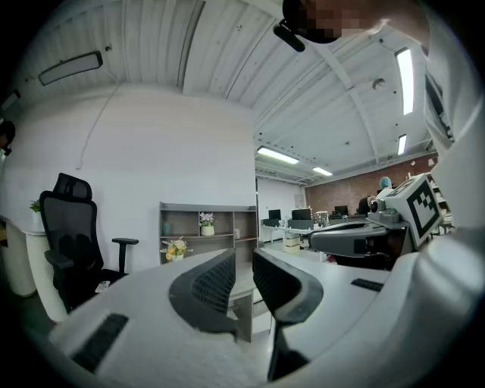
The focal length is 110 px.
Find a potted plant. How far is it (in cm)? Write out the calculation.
Position in the image: (208, 220)
Edges: (207, 213), (207, 236)
Size in the image = 236 - 213 = 23 px
Physical size ≈ 19.0 cm
Distance from the camera = focal length · physical size / size in the image = 110 · 19.0 / 23 = 90.9 cm
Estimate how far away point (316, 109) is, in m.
1.482
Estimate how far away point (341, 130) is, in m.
1.827
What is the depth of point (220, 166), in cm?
117.4
